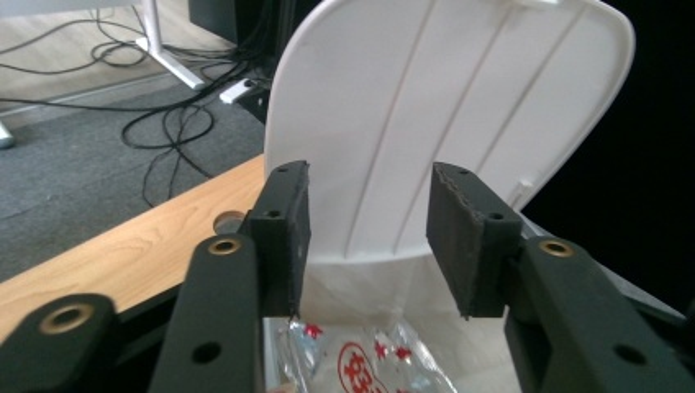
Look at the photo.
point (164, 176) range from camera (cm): 127.7
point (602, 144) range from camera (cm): 71.7
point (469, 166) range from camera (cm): 18.5
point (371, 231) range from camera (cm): 19.6
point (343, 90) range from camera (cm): 12.9
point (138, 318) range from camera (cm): 6.8
